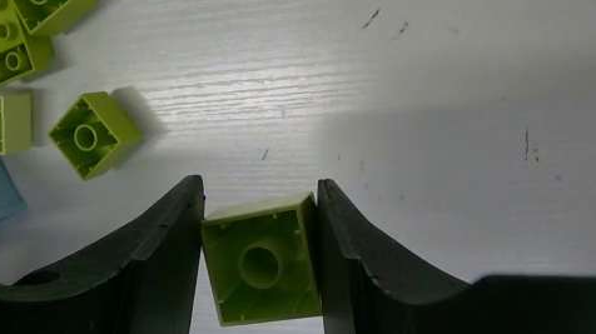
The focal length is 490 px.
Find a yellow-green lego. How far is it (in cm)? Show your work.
Pixel: (94, 135)
Endpoints: (65, 157), (122, 109)
Size in the image = √((122 - 65)² + (157 - 109)²) = 75 px
Real size ≈ 3.7 cm
Depth = focal length × real size / size in the image = 490 × 3.7 / 75 = 24.2 cm
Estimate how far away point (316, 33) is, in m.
0.23
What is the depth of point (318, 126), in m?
0.23
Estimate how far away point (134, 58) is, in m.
0.25
